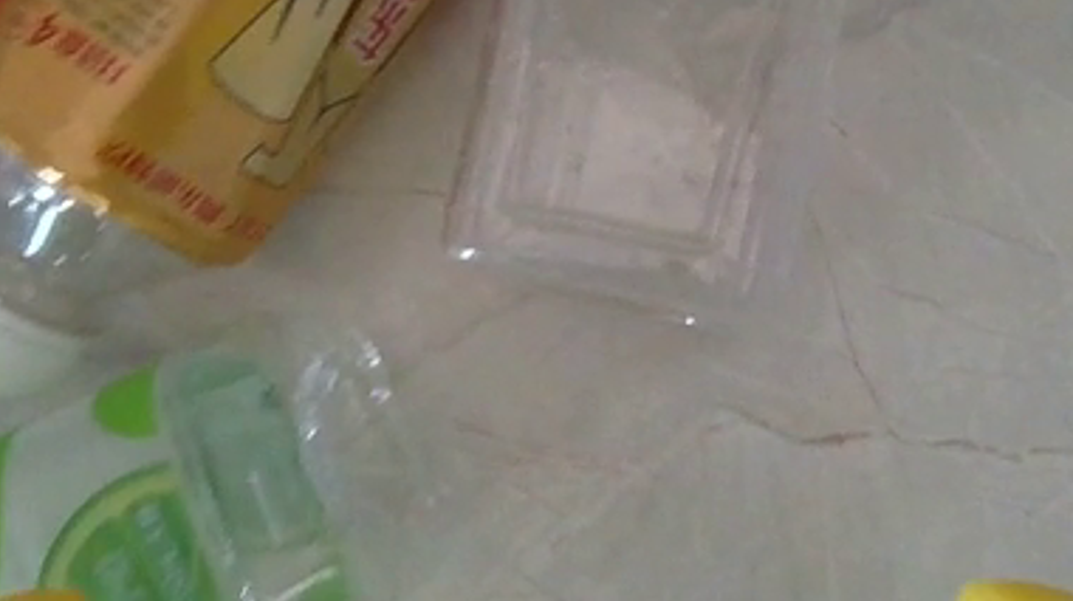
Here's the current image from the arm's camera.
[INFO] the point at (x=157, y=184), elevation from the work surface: 54 mm.
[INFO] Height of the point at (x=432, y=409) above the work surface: 0 mm.
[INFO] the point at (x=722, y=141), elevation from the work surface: 51 mm.
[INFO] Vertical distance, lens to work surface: 226 mm.
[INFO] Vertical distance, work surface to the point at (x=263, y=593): 50 mm.
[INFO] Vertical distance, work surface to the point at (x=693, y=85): 51 mm.
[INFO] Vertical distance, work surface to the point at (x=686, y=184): 53 mm.
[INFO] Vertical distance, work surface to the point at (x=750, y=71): 50 mm.
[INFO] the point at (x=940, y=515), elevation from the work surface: 0 mm.
